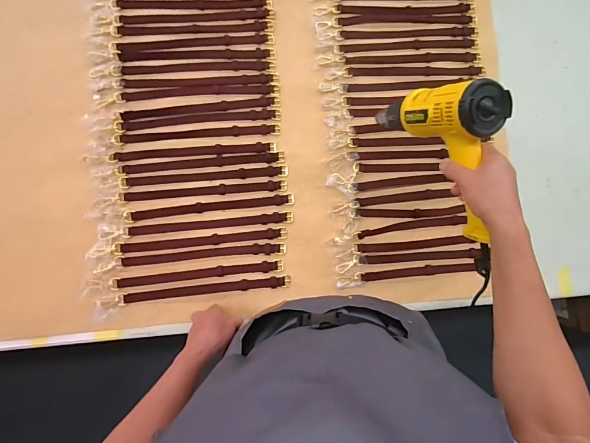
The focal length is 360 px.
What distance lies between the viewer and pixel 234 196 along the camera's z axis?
0.696 m

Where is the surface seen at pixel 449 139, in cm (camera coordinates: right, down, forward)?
(20.2, -10.7, 44.2)

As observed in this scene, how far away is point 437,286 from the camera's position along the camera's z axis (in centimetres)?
66.6

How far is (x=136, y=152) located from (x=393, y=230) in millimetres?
502

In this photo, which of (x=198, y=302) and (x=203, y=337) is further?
(x=198, y=302)

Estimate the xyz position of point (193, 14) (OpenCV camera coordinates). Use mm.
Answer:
(-195, -407, 701)

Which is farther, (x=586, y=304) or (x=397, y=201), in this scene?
(x=586, y=304)

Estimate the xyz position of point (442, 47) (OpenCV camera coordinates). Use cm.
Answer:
(30.2, -35.7, 67.8)

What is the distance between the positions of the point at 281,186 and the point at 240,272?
0.174 meters

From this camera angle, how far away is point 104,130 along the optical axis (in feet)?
2.253

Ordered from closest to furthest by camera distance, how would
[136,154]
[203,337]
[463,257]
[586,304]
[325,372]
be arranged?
[325,372] → [203,337] → [463,257] → [136,154] → [586,304]

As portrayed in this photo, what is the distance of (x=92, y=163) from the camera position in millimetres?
689

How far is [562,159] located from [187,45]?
0.776 m

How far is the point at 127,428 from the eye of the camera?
1.453ft

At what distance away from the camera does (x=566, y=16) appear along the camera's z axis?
0.679 metres

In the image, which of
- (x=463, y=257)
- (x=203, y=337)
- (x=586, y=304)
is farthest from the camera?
(x=586, y=304)

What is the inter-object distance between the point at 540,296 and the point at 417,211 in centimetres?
32.6

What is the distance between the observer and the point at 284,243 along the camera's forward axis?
0.687 metres

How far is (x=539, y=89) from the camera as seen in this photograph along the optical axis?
2.202 feet

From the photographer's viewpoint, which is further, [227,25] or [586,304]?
[586,304]

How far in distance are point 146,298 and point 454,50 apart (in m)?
0.757

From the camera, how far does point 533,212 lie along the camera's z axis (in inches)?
27.14

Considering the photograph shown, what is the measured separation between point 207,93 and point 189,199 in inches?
8.09
